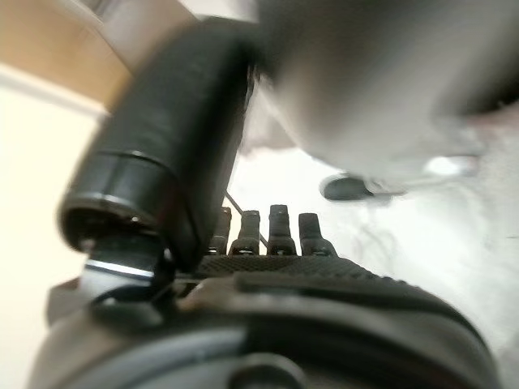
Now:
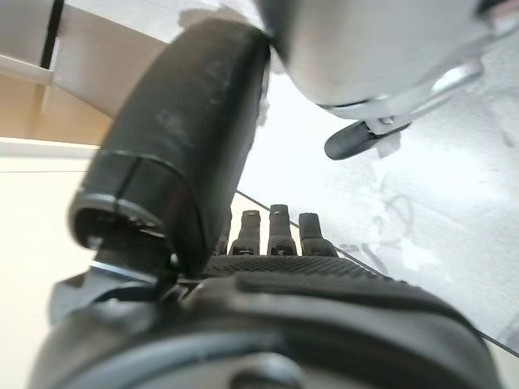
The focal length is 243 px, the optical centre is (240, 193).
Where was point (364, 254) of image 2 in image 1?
hidden
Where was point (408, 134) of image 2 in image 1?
[400, 199]
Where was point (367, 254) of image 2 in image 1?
hidden
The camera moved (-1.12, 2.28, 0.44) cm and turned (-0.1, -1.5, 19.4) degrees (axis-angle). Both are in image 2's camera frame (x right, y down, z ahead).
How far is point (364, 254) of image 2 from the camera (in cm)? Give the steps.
In image 1: hidden, so can't triangulate
Estimated depth ≈ 67.9 cm
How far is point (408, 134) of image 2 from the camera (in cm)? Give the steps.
In image 1: (400, 199)
Lens distortion: small
Without the rotation = (400, 199) rotated by (0.1, 1.5, -19.4) degrees = (402, 143)
Shift in y = 143 − 134 = 9 px, too small to triangulate
Estimated depth ≈ 59.2 cm
